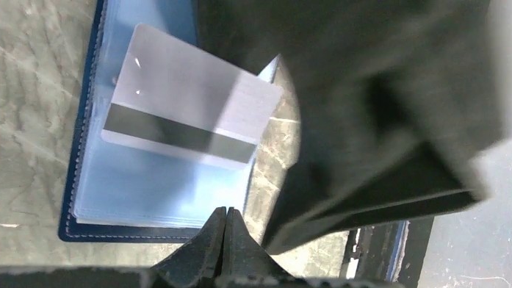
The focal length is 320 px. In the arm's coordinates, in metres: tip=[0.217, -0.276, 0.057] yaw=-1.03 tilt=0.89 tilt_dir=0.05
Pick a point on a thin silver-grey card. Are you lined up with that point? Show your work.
Thin silver-grey card: at (191, 109)
Spot straight below the gripper: (200, 202)
Offset right in the picture: about -0.008 m
Offset up in the picture: about 0.050 m
Picture right, in the arm's axes = (cos(yaw), sin(yaw)) = (cos(-1.03), sin(-1.03)) = (0.515, -0.857)
Picture up, in the arm's axes = (-sin(yaw), cos(yaw)) = (0.857, 0.515)
Move = offset right * picture right + offset up * picture up = -0.008 * (0.515, -0.857) + 0.050 * (0.857, 0.515) = (0.039, 0.033) m
New position = tip + move = (0.217, -0.276) + (0.039, 0.033) = (0.256, -0.243) m
Length of the move = sqrt(0.039^2 + 0.033^2) = 0.051 m
Lined up (within 0.02 m)? 0.051 >= 0.02, so no
